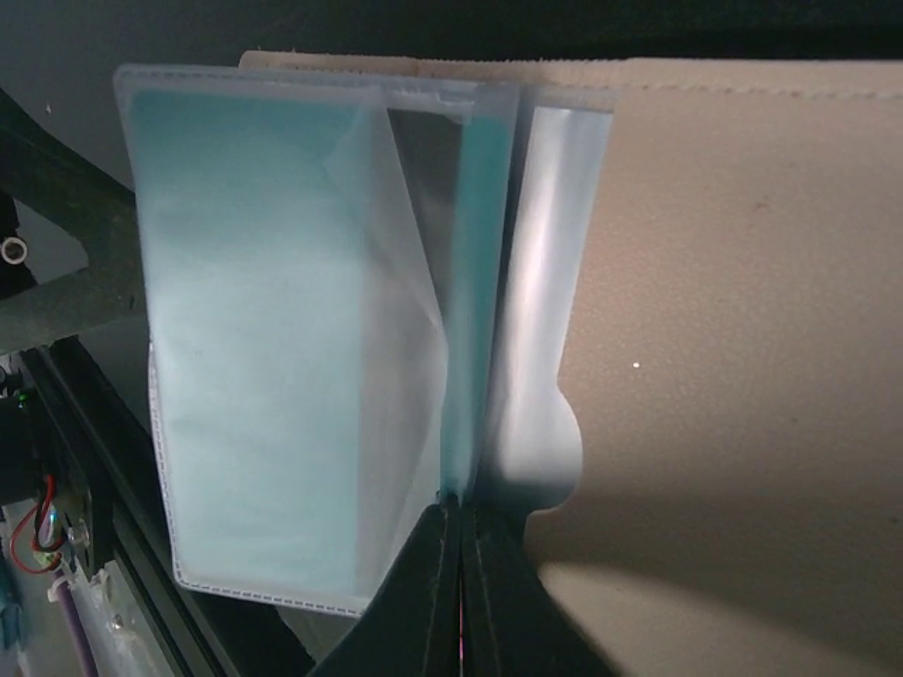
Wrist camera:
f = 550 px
To line up with the teal card, the gripper must shift left.
For the fingertips to be even with the teal card, the arm must advance 0.9 cm.
The TCP must translate sideways to align with the rounded pocket lip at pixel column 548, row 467, by 1.2 cm to the right.
Centering the tool tip on the card holder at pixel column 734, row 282 calls for a sideways translation of 2.8 cm to the right.
